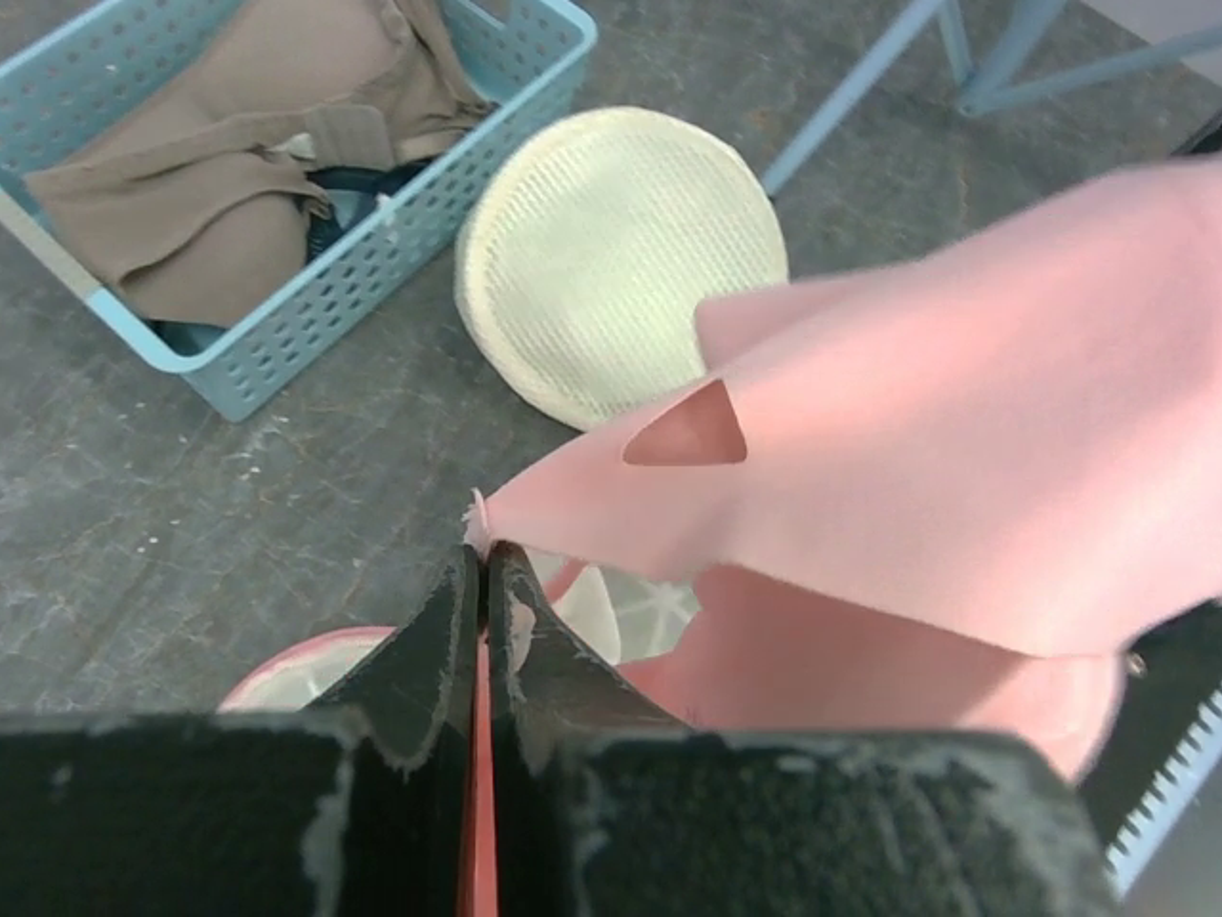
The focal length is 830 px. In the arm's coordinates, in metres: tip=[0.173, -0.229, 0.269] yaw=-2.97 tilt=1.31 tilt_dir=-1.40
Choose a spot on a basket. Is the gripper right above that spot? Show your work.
Basket: at (52, 96)
Spot straight below the gripper: (482, 728)
Offset right in the image ≈ -0.233 m
Offset up in the image ≈ 0.319 m
Image right, in the arm's axes = (cos(yaw), sin(yaw)) = (cos(-2.97), sin(-2.97)) = (-0.985, -0.171)
Image up, in the arm's axes = (-sin(yaw), cos(yaw)) = (0.171, -0.985)
Move = offset right × image right + offset up × image up = -0.233 × (-0.985, -0.171) + 0.319 × (0.171, -0.985) = (0.284, -0.274) m
New position = tip + move = (0.173, -0.229) + (0.284, -0.274) = (0.457, -0.503) m
Distance to move = √(0.284² + (-0.274)²) = 0.395 m
Lined up (within 0.02 m)? 0.395 ≥ 0.02, so no
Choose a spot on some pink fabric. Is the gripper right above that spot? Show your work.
Pink fabric: at (957, 476)
Spot straight below the gripper: (482, 728)
Offset right in the image ≈ 0.057 m
Offset up in the image ≈ -0.005 m, after correcting for the viewing angle (in raw pixels, the point is above the landing spot)
Image right, in the arm's axes = (cos(yaw), sin(yaw)) = (cos(-2.97), sin(-2.97)) = (-0.985, -0.171)
Image up, in the arm's axes = (-sin(yaw), cos(yaw)) = (0.171, -0.985)
Move = offset right × image right + offset up × image up = 0.057 × (-0.985, -0.171) + (-0.005) × (0.171, -0.985) = (-0.057, -0.005) m
New position = tip + move = (0.173, -0.229) + (-0.057, -0.005) = (0.116, -0.234) m
Distance to move = √((-0.057)² + (-0.005)²) = 0.057 m
Lined up (within 0.02 m)? 0.057 ≥ 0.02, so no
